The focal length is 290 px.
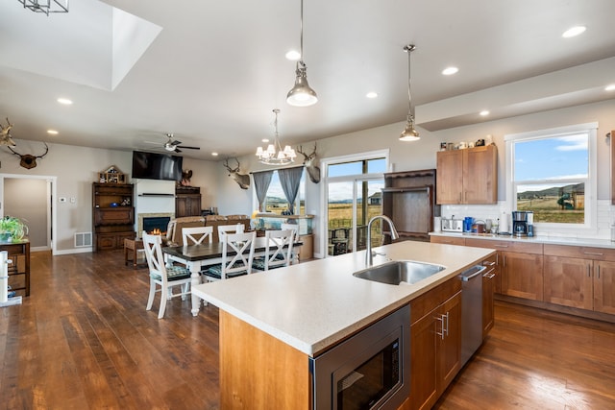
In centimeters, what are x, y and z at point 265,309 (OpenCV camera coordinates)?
(-18, 46, 124)

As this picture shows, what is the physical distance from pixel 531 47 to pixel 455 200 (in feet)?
7.35

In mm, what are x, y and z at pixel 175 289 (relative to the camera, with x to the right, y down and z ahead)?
(-2156, 1380, 4656)

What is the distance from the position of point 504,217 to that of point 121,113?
21.4 feet

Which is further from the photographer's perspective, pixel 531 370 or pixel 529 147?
pixel 529 147

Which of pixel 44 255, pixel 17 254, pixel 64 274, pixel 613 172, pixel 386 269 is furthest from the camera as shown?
pixel 44 255

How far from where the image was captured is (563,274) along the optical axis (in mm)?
3389

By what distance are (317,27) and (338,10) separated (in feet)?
0.89

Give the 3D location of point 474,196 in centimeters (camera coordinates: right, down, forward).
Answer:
(253, -13, 433)

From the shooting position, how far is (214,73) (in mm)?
3416

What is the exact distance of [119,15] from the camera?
3.57 metres

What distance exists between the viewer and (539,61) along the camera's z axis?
3.10 m

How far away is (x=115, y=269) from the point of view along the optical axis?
579 cm

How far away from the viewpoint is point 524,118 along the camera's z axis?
4.11 m

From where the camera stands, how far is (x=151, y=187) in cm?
861

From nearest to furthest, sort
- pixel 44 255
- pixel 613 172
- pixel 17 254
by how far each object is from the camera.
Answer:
pixel 613 172 < pixel 17 254 < pixel 44 255

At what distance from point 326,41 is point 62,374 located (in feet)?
11.8

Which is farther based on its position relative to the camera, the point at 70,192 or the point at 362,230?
the point at 70,192

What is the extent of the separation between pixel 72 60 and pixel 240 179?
5.56 meters

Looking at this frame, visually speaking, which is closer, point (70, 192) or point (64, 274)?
point (64, 274)

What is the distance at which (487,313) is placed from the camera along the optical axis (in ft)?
8.71

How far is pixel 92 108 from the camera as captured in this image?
15.5ft

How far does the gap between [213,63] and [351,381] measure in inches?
129
